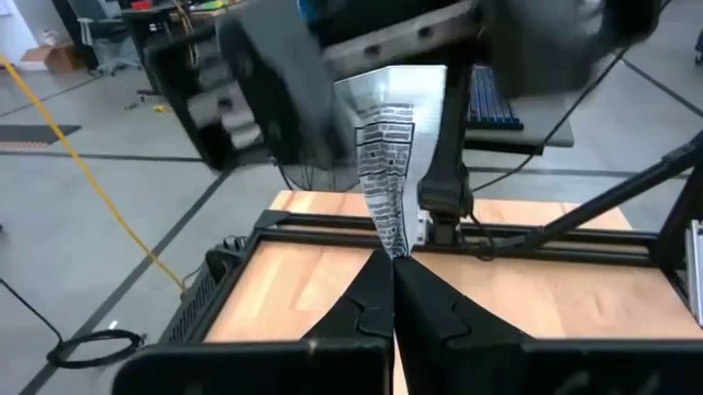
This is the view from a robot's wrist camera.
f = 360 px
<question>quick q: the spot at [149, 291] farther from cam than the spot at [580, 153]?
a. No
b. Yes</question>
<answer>a</answer>
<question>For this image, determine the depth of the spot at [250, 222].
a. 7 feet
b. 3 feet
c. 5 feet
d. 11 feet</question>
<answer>a</answer>
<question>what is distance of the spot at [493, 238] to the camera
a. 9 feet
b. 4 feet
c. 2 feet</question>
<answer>c</answer>
